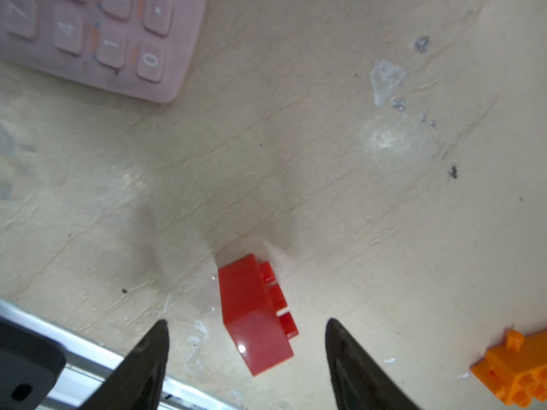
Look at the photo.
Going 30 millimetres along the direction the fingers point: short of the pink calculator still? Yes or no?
no
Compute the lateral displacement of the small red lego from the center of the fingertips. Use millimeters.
right: 4 millimetres
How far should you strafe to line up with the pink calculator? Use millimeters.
left: 45 millimetres
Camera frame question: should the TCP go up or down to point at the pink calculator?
up
